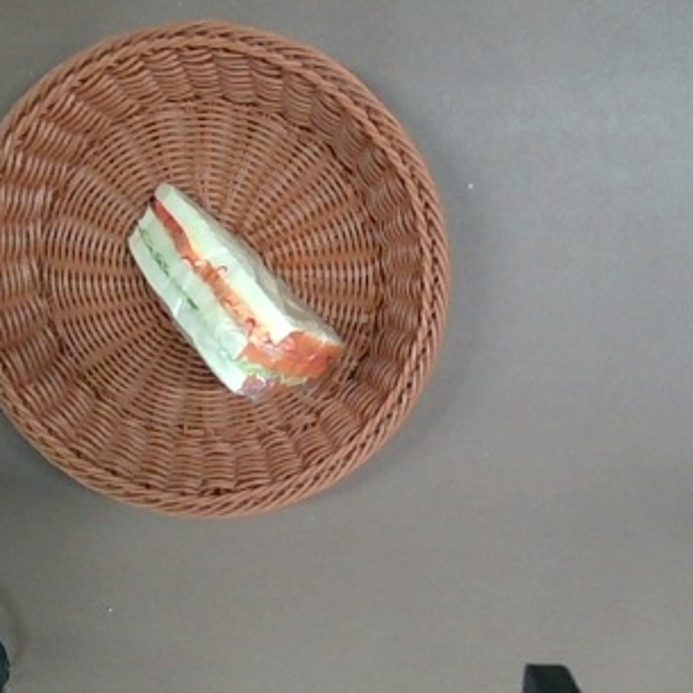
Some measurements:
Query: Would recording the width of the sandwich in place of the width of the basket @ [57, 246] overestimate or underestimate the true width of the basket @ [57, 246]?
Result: underestimate
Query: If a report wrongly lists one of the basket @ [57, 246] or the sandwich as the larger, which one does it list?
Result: the sandwich
